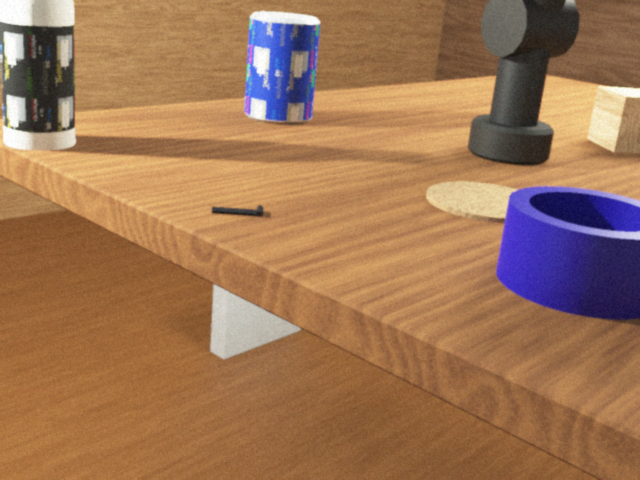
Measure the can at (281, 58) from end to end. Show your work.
True size ≈ 11.3 cm
Opposite edges: (277, 124), (285, 13)
Size in the image = √((285 − 277)² + (124 − 13)²) = 111 px
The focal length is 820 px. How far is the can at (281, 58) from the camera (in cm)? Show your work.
Distance = focal length × true size ÷ size in the image = 820 × 11.3 ÷ 111 = 83.5 cm
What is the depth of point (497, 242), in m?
0.57
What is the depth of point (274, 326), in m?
2.23
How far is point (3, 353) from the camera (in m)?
2.06
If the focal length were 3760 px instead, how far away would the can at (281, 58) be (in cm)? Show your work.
Distance = focal length × true size ÷ size in the image = 3760 × 11.3 ÷ 111 = 382.8 cm
